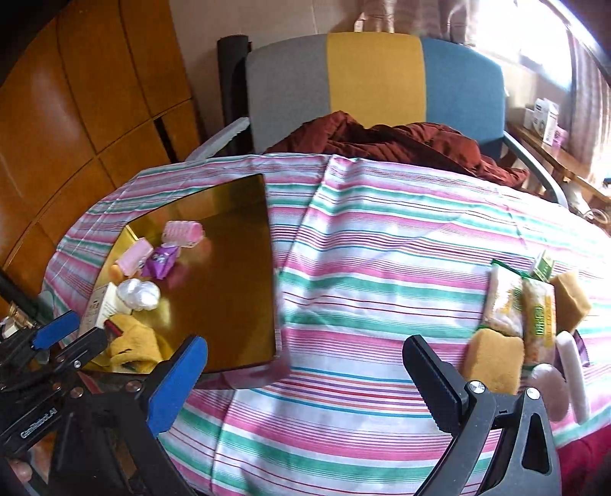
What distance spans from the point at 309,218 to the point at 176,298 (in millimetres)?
208

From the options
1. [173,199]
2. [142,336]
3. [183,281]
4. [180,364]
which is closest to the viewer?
[180,364]

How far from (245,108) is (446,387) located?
1.215 m

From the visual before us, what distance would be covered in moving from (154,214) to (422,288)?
1.362ft

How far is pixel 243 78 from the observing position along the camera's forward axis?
2.657 ft

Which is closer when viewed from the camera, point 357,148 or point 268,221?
point 268,221

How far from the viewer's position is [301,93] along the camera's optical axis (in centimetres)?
77.1

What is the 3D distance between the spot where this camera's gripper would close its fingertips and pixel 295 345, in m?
0.093

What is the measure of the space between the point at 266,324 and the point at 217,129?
1.454m

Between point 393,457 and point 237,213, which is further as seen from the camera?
point 237,213

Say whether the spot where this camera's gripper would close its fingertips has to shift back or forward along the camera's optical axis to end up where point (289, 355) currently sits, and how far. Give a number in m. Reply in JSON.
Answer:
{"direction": "forward", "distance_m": 0.074}

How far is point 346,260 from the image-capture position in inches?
10.37

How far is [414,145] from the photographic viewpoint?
0.450 metres

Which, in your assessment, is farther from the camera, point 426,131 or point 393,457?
point 426,131

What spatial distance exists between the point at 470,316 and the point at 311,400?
181 mm

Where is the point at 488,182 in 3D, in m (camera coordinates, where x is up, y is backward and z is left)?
(0.178, -0.354, -0.384)

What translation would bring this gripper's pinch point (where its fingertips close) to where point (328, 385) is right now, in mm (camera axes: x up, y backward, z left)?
(-63, -52, -19)

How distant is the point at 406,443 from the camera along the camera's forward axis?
0.446 ft

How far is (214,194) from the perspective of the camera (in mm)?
338

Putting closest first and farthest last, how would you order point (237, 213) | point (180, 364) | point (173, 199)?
point (180, 364), point (237, 213), point (173, 199)

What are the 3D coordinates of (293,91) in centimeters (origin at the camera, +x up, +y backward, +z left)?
(73.1, -77.3, 4.7)

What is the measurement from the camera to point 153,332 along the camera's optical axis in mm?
216

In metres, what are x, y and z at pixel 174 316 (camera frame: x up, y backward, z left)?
(-0.060, -0.250, 0.158)

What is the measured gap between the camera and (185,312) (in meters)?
0.252

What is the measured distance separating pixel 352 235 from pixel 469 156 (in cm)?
43.9

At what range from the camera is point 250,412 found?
0.571 feet

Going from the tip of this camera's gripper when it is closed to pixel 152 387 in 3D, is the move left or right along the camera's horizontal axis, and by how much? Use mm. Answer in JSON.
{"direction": "left", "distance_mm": 54}
